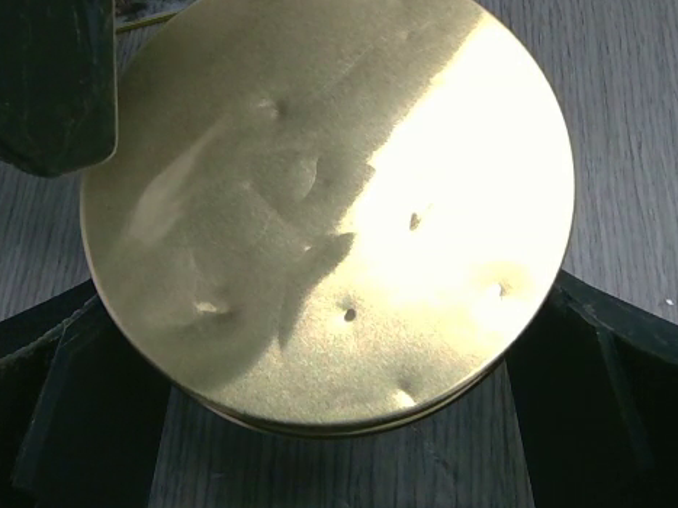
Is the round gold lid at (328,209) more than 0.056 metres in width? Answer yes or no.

Yes

